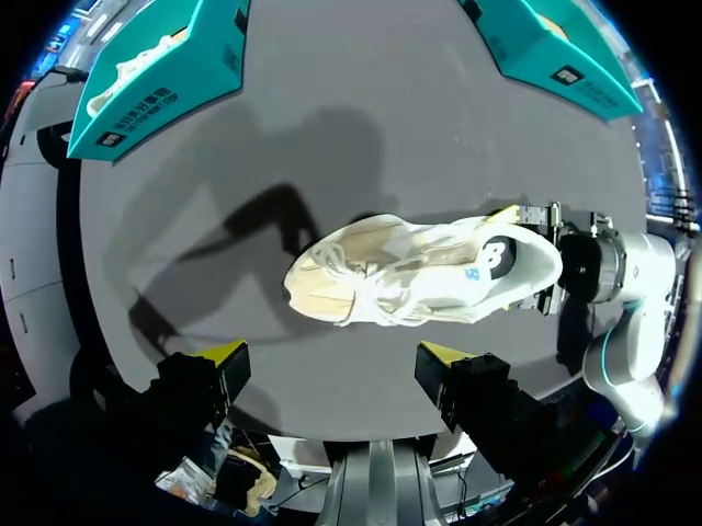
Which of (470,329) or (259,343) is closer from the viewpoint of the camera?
(470,329)

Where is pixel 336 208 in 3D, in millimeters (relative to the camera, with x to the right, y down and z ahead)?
(-8, -63, 271)

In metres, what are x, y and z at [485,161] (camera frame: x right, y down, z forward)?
(0.184, -0.131, 0.240)

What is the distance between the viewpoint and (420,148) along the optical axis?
24.7 cm

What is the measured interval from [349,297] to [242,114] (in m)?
0.283

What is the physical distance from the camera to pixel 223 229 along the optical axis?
11.37 inches

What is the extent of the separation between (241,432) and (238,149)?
178.4 cm

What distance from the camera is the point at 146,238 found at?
30.6cm

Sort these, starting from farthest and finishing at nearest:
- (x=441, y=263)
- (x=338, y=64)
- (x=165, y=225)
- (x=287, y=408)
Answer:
(x=287, y=408), (x=165, y=225), (x=338, y=64), (x=441, y=263)

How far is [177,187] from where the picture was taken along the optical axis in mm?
283

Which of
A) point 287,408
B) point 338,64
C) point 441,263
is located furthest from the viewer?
point 287,408

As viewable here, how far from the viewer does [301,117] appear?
0.251m

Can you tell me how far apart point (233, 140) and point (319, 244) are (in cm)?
19.8

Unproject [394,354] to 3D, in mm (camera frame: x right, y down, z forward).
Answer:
(71, 129, 301)

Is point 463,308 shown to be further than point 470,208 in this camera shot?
No

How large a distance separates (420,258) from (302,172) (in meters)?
0.175

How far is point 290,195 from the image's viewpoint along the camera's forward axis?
273 mm

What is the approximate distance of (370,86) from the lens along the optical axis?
23.5 cm

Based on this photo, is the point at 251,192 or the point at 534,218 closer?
the point at 534,218

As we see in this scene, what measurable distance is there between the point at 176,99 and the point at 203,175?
0.455ft

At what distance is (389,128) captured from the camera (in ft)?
0.806

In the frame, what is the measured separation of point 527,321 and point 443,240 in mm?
245

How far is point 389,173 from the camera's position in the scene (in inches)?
10.12
